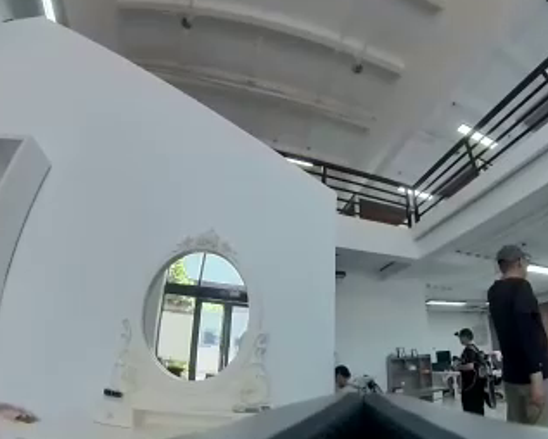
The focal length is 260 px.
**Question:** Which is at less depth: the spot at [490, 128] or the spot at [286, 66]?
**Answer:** spot at [490, 128]

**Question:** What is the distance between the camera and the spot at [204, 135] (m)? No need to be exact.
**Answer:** 1.6

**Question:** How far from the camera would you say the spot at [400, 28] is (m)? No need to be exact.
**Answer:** 3.8

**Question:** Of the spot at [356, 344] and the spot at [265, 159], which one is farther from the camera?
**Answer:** spot at [356, 344]

